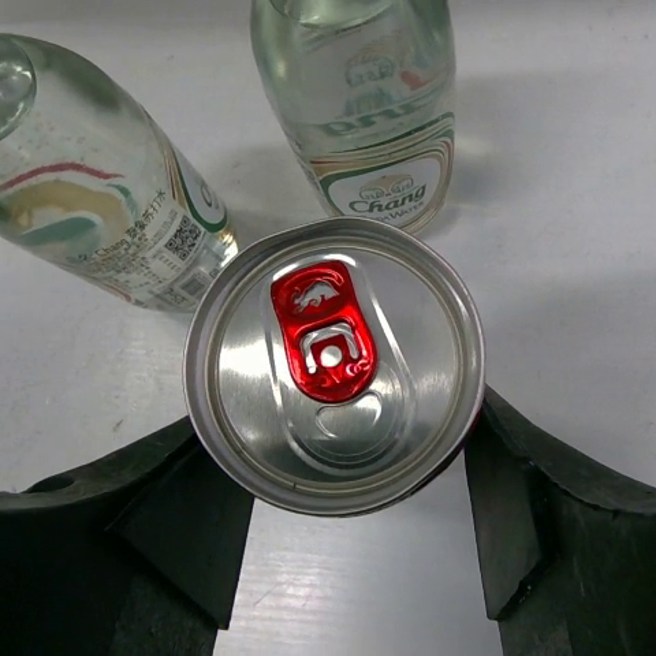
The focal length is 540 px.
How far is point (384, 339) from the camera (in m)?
0.092
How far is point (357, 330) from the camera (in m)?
0.091
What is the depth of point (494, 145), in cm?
26.9
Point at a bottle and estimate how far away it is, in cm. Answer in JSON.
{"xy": [354, 71], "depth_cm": 15.0}
